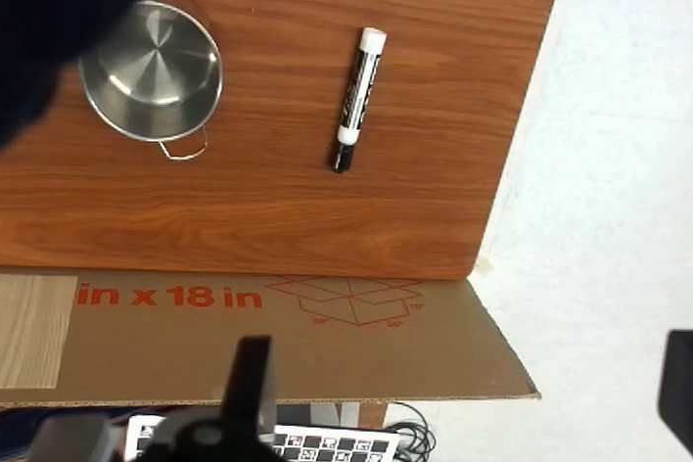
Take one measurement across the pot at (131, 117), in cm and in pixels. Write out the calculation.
Physical size ≈ 10.3 cm
Opposite edges: (126, 135), (187, 13)
Apparent size = √((187 − 126)² + (135 − 13)²) = 136 px
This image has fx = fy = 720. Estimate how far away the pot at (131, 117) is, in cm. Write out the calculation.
Distance = focal length × physical size / apparent size = 720 × 10.3 / 136 = 54.5 cm
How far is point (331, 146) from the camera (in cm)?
61.0
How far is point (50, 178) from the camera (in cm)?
58.1
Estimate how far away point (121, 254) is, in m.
0.629
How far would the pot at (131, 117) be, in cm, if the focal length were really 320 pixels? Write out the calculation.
Distance = focal length × physical size / apparent size = 320 × 10.3 / 136 = 24.2 cm
